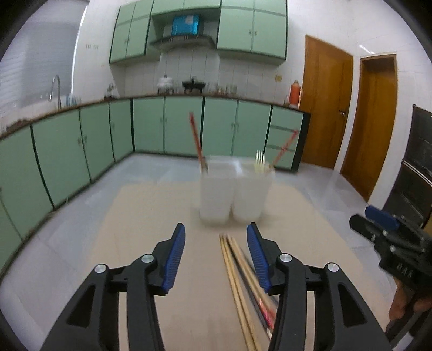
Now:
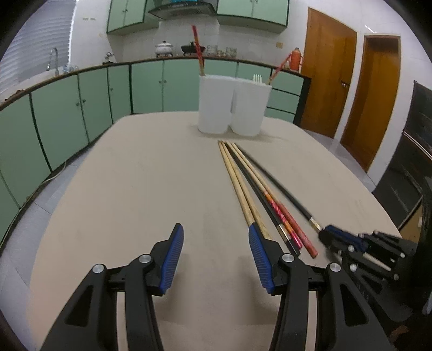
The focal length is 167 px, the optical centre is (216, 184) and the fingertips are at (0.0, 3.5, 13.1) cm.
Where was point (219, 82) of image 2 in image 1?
[221, 180]
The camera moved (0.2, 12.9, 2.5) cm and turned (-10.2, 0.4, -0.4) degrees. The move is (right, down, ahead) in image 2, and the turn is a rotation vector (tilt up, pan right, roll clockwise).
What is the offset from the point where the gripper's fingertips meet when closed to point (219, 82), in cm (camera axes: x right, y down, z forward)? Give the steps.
Same point in image 1: (221, 180)
Lens distortion: too large to triangulate
Depth ~ 27.2 cm
Right of the camera ~ 0.7 cm
Down from the camera ~ -19.2 cm
Offset = (right, down, depth) - fingertips = (0.7, -19.2, 27.2) - (0.0, 3.5, 13.1) = (0.7, -22.7, 14.1) cm
Between the fingers? no
